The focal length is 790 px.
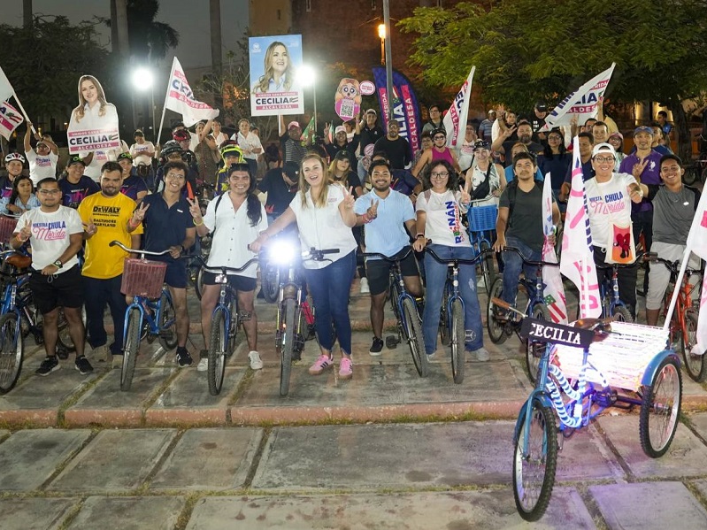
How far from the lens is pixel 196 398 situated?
7.11 metres

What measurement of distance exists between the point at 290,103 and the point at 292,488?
35.8 feet

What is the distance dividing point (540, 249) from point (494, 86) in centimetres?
1457

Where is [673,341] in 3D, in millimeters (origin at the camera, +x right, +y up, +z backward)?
(3087, -733, -7601)

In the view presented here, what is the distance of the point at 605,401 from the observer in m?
5.29

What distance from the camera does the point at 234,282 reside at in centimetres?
772

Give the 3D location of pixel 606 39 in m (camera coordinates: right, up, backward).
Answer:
(6.10, 5.44, -19.04)

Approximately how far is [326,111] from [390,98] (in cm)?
2891

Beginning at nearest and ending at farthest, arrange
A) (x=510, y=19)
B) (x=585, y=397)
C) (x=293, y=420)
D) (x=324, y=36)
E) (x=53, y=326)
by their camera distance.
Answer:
(x=585, y=397)
(x=293, y=420)
(x=53, y=326)
(x=510, y=19)
(x=324, y=36)

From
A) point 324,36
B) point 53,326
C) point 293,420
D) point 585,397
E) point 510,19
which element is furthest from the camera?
point 324,36

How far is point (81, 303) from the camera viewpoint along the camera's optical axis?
809cm

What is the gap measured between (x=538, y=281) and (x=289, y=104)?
8.93m

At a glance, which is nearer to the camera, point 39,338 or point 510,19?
point 39,338

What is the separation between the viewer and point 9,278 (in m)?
7.94

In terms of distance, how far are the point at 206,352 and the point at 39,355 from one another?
6.66ft

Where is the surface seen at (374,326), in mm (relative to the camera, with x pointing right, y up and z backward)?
(223, -650, -8310)

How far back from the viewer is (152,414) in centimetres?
681

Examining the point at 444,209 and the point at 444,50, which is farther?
the point at 444,50

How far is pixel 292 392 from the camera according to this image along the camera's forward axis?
7179 mm

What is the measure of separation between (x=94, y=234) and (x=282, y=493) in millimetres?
3832

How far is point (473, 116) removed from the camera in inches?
1731

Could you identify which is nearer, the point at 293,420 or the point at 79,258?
the point at 293,420

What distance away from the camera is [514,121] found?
15.2 m
